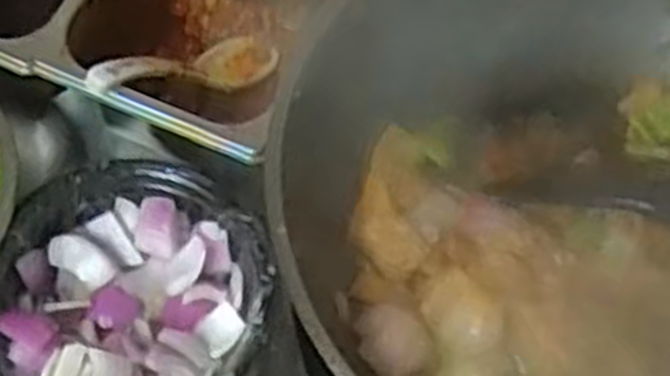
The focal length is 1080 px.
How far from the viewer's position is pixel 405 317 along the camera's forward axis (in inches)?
20.53

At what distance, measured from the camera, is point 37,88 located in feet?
2.410

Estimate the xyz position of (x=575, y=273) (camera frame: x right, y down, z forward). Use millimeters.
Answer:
(117, 41, 546)

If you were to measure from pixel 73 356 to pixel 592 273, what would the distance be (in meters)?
0.284

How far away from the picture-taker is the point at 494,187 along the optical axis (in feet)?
1.966

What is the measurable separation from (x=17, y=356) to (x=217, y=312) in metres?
0.119

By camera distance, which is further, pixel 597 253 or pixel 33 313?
pixel 33 313

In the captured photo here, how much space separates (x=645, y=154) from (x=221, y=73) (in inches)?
11.59

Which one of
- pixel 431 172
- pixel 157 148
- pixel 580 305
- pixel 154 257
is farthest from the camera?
pixel 157 148

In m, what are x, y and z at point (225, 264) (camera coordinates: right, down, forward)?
(-0.067, 0.046, 0.656)

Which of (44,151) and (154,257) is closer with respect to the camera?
(154,257)

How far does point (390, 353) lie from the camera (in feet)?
1.677

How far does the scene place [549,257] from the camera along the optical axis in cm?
54.6

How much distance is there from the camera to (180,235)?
66.5cm

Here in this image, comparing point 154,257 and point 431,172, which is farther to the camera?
point 154,257

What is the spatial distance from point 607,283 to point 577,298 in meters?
0.018

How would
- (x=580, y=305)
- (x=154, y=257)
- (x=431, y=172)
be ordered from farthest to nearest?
(x=154, y=257) → (x=431, y=172) → (x=580, y=305)

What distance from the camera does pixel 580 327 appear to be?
54.0 centimetres

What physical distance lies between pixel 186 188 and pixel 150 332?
9.3 centimetres

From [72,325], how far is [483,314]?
0.257 metres

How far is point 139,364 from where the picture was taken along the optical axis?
0.607 metres

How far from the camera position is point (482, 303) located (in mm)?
521

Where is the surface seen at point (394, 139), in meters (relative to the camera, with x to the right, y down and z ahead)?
(0.032, -0.027, 0.596)
